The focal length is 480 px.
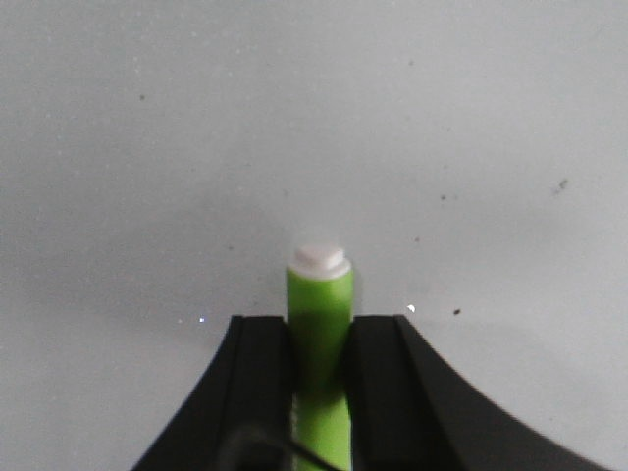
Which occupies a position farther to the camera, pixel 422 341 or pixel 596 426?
pixel 596 426

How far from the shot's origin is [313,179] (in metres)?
0.12

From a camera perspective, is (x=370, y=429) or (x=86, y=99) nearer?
(x=370, y=429)

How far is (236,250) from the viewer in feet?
0.41

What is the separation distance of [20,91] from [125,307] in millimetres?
58

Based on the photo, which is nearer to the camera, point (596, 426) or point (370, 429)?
point (370, 429)

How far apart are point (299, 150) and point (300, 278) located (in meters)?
0.03

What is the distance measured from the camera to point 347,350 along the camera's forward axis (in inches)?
4.30

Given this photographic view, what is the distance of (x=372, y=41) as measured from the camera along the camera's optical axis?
4.55 inches

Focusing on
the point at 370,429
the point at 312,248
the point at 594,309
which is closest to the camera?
the point at 370,429

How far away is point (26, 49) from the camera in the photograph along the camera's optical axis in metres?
0.11

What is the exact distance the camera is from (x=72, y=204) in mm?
121

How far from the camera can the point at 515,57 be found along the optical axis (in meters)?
0.12

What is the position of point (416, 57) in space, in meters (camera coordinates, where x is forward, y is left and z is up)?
(0.117, -0.025, 0.040)

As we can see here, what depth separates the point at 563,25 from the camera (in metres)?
0.12

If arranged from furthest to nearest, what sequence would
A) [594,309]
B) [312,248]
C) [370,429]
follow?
[594,309]
[312,248]
[370,429]

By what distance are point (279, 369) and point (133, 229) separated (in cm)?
5.6

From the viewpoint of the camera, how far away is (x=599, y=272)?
5.21 inches

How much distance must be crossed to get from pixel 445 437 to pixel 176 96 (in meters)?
0.09

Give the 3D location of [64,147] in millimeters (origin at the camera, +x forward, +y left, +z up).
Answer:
(118, 60, 19)

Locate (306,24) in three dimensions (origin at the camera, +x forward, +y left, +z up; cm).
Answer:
(11.4, 0.1, 4.7)

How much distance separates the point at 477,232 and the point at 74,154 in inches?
4.09

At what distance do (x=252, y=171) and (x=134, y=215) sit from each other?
0.03 m
